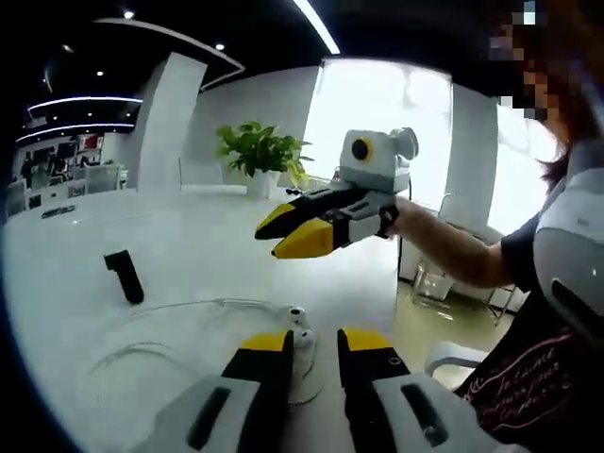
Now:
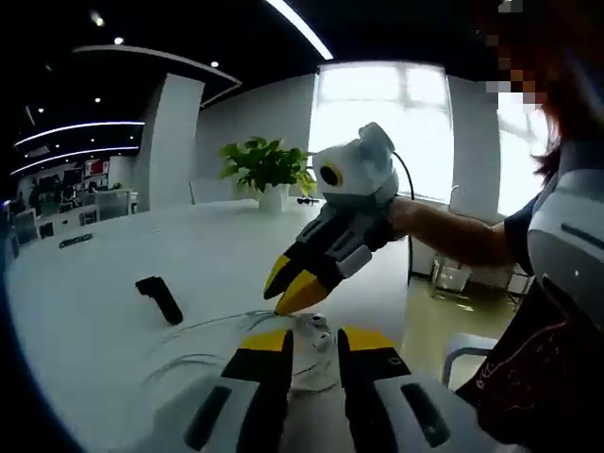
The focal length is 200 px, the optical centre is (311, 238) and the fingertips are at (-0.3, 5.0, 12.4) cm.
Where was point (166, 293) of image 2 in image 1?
[130, 269]
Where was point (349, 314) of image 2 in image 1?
[332, 309]
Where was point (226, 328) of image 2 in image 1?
[190, 315]
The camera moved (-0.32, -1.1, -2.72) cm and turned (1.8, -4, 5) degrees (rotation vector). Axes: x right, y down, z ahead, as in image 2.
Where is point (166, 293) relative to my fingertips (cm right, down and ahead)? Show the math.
Match in image 1: (130, 269)
Lens distortion: too large to triangulate
Depth ~ 16.6 cm
Right of the camera ~ -15.5 cm
Down from the camera ~ 5.9 cm
From the fingertips = (right, down, depth) - fingertips = (-15.5, 5.9, 16.6) - (-0.3, 5.0, 12.4) = (-15.2, 0.9, 4.2) cm
Between the fingers? no
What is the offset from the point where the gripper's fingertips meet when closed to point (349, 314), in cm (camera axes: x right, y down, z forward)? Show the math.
Match in image 1: (332, 309)
Lens distortion: small
With the camera's turn undone = (332, 309) rotated by (-1.8, 4, -5) degrees = (353, 314)
Parallax in x = 353 - 349 = 4 px, too small to triangulate
Depth ~ 20.5 cm
Right of the camera ~ 4.2 cm
Down from the camera ~ 8.3 cm
From the fingertips = (right, down, depth) - fingertips = (4.2, 8.3, 20.5) - (-0.3, 5.0, 12.4) = (4.5, 3.3, 8.1) cm
Between the fingers? no
